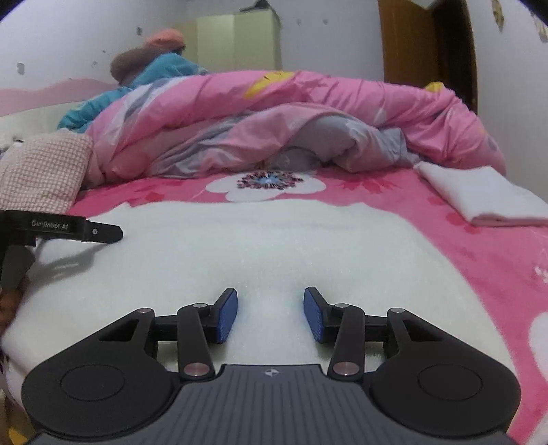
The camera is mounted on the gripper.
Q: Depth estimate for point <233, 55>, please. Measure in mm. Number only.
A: 1883
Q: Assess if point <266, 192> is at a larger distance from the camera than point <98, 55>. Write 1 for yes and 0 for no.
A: 0
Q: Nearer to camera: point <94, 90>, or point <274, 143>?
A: point <274, 143>
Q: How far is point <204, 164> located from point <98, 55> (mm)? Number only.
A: 1630
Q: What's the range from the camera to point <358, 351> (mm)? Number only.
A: 64
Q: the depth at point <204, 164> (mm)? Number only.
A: 583
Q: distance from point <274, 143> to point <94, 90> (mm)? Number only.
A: 1555
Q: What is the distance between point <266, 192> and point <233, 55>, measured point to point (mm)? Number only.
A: 2135
